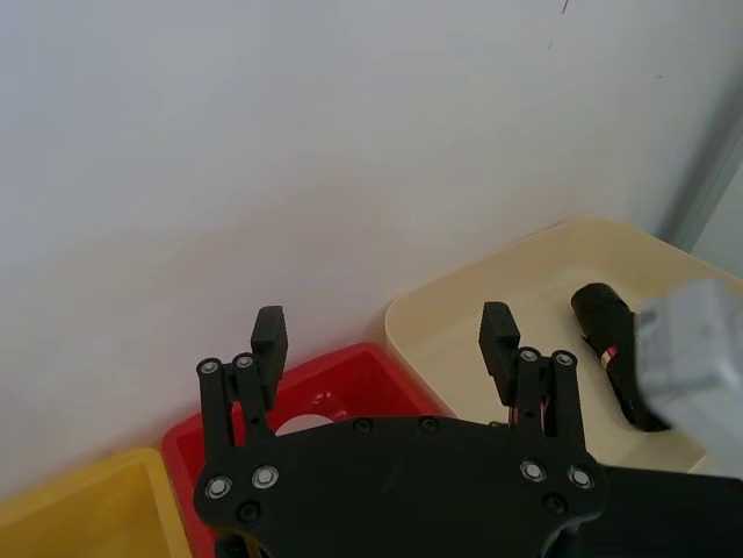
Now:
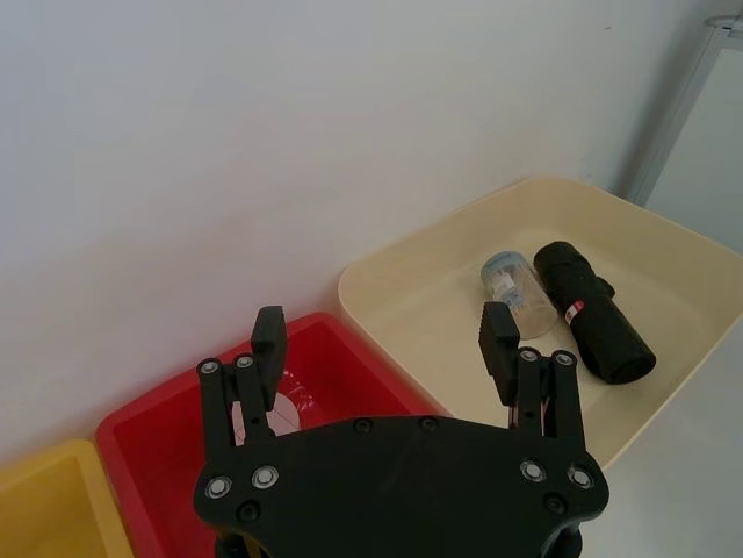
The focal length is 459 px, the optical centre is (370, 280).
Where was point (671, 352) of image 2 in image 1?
hidden
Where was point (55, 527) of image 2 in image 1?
[121, 524]
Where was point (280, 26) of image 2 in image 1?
[350, 90]
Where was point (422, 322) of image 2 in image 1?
[461, 357]
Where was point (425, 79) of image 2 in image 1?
[477, 132]
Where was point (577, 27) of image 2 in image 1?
[626, 80]
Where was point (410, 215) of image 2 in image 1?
[455, 255]
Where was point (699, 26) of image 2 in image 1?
out of view
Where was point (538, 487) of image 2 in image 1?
on the gripper
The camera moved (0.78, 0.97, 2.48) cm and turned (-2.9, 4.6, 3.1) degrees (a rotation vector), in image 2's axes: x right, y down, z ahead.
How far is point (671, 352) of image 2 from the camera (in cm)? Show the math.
Same point in image 1: hidden, so can't triangulate
Estimated depth: about 46.9 cm
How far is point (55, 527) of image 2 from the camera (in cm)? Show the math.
Same point in image 1: (121, 524)
Lens distortion: small
Without the rotation = (121, 524) rotated by (2.9, -4.6, -3.1) degrees = (92, 520)
Disparity in x = 92 - 55 = 37 px
Pixels from centre = 92 - 370 = -278 px
Depth = (focal length * move right - pixels from centre * move ahead) / disparity = (459 * 0.78 - (-278) * 2.48) / 37 = (358.02 - (-689.44)) / 37 = 1047.46 / 37 = 28.3 cm
